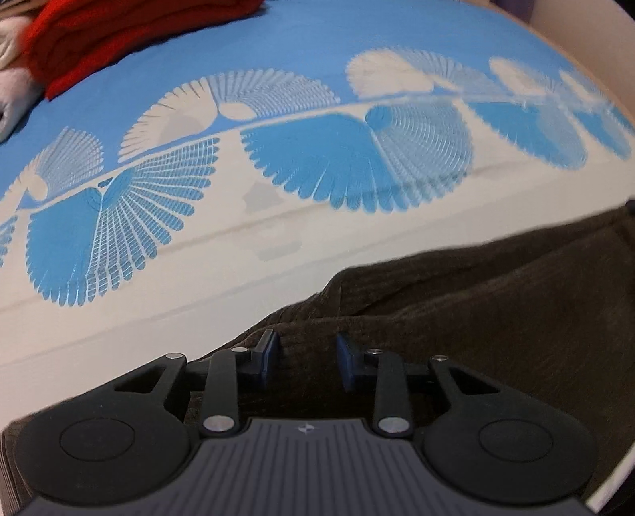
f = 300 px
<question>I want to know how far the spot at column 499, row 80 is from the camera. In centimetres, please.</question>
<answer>38</answer>
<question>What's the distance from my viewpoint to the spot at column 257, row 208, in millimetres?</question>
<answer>246</answer>
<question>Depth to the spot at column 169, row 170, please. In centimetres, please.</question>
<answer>27</answer>
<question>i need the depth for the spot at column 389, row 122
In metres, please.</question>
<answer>0.30</answer>
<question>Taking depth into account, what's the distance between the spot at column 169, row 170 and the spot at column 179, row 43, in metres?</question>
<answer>0.42</answer>
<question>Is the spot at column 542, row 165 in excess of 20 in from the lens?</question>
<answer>No</answer>
